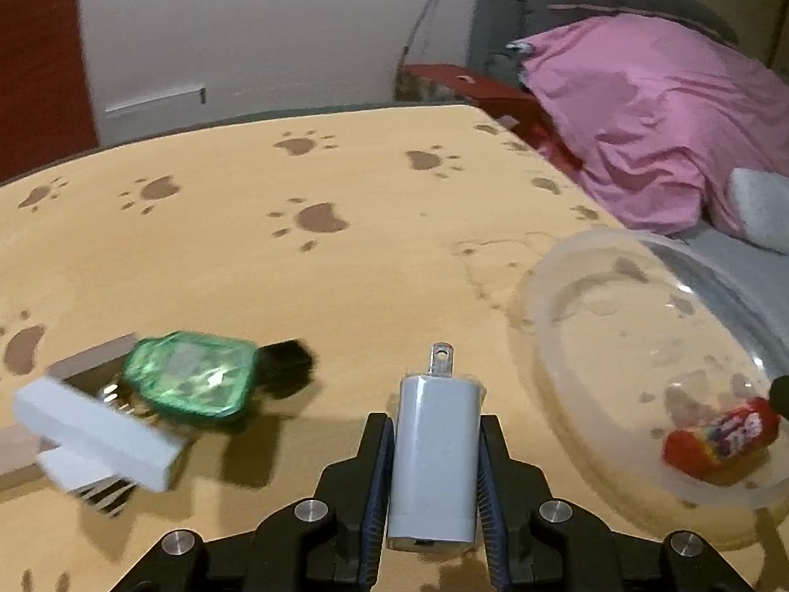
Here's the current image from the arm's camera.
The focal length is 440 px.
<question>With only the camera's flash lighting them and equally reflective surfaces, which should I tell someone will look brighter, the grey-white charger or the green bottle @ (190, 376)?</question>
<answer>the grey-white charger</answer>
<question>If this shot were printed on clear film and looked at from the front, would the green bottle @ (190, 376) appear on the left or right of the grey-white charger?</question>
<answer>left</answer>
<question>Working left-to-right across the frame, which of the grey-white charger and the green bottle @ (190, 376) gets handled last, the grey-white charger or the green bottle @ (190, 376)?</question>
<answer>the grey-white charger</answer>
